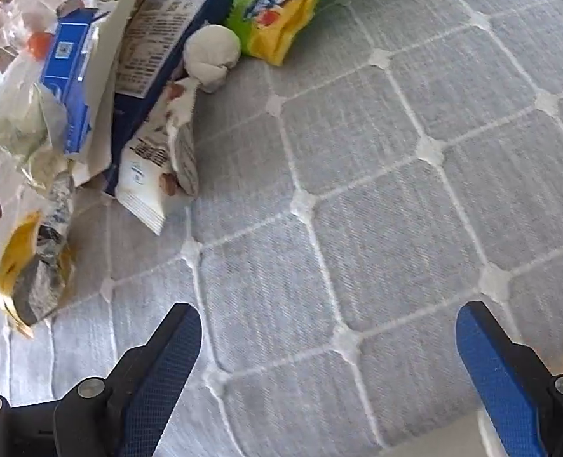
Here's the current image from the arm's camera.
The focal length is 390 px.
deeper of the spot at pixel column 68, row 298 and the spot at pixel column 327, row 405 = The spot at pixel column 68, row 298
deeper of the spot at pixel column 468, row 287 and the spot at pixel column 286, row 283 = The spot at pixel column 286, row 283
deeper of the spot at pixel column 280, row 356 and the spot at pixel column 398, row 37 = The spot at pixel column 398, row 37
3D dist the spot at pixel column 68, row 298 to the spot at pixel column 398, row 37 = 11.2 inches
the spot at pixel column 233, row 306 z distance from camera = 7.8 inches
3D dist the spot at pixel column 233, row 306 to the spot at pixel column 468, row 287 = 4.5 inches
the spot at pixel column 327, row 405 distance from the spot at pixel column 280, row 356 = 1.3 inches
